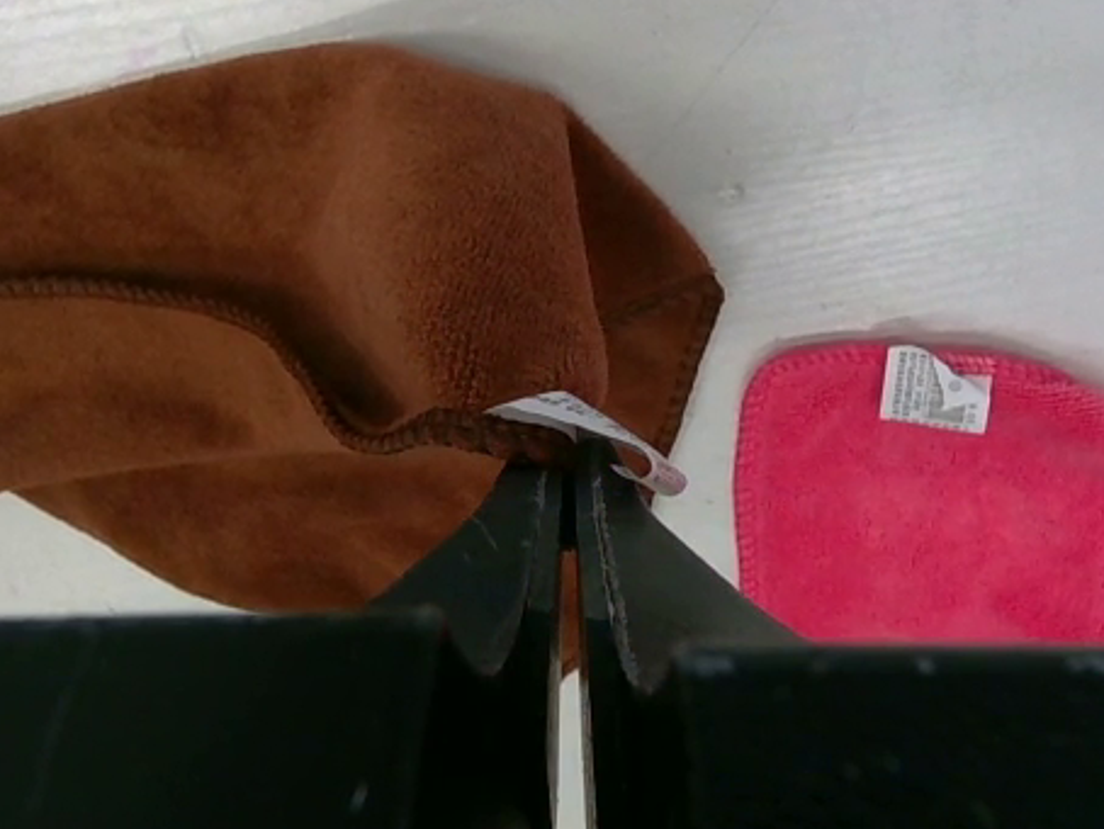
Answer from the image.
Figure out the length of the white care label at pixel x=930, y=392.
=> About 0.9 in.
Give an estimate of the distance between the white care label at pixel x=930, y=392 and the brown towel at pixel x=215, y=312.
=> About 6.8 in.
